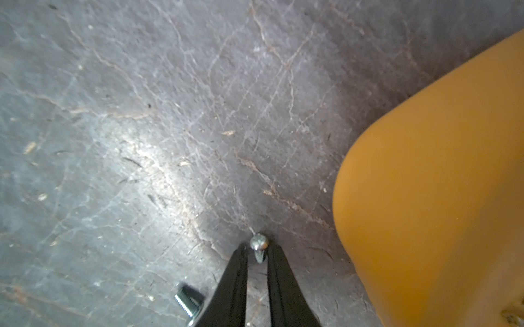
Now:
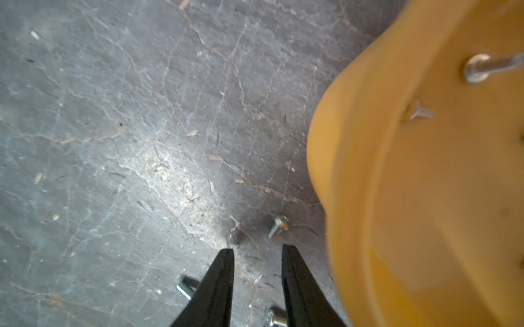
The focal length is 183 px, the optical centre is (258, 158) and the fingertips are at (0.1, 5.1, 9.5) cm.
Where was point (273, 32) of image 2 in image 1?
[337, 47]
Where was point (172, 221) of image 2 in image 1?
[184, 223]
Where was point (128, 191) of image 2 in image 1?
[141, 182]
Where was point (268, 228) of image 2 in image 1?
[286, 246]
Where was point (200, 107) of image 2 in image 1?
[244, 106]
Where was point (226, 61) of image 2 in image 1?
[283, 64]
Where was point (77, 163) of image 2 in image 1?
[85, 139]
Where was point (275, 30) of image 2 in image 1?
[340, 46]
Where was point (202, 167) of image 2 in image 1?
[231, 171]
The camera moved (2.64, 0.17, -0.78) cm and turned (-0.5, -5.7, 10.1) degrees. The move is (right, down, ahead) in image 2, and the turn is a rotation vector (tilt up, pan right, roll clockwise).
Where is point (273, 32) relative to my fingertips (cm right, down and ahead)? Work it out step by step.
Match in image 1: (337, 47)
Lens distortion: small
Without the rotation = (337, 47) rotated by (0.5, 5.7, -10.1) degrees = (338, 25)
Parallax in x = 338 − 273 = 65 px
Pixels from centre = 338 − 258 = 80 px
Depth = (focal length × move right − pixels from centre × move ahead) / parallax = (183 × 2.64 − 80 × (-0.78)) / 65 = (483.12 − (-62.4)) / 65 = 545.52 / 65 = 8.4 cm
Right of the camera ≈ 0.7 cm
Down from the camera ≈ -5.4 cm
Offset = (right, down, depth) − fingertips = (0.7, -5.4, 8.4) − (0.1, 5.1, 9.5) = (0.6, -10.5, -1.1) cm
Would closing now pinch that exact spot? no
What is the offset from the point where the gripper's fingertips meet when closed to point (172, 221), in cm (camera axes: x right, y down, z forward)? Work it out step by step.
Match in image 1: (184, 223)
Lens distortion: small
Without the rotation = (184, 223) rotated by (0.5, 5.7, -10.1) degrees = (216, 229)
Parallax in x = 216 − 172 = 44 px
Pixels from centre = 216 − 258 = -42 px
Depth = (focal length × move right − pixels from centre × move ahead) / parallax = (183 × 2.64 − (-42) × (-0.78)) / 44 = (483.12 − 32.76) / 44 = 450.36 / 44 = 10.2 cm
Right of the camera ≈ -4.8 cm
Down from the camera ≈ 3.3 cm
Offset = (right, down, depth) − fingertips = (-4.8, 3.3, 10.2) − (0.1, 5.1, 9.5) = (-4.9, -1.8, 0.7) cm
Would closing now pinch that exact spot? maybe
